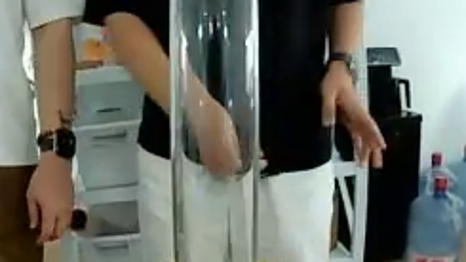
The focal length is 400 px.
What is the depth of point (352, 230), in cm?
155.6
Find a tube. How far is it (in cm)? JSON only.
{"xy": [212, 18], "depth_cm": 9.5}
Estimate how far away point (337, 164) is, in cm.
146.7
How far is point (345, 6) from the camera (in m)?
0.685
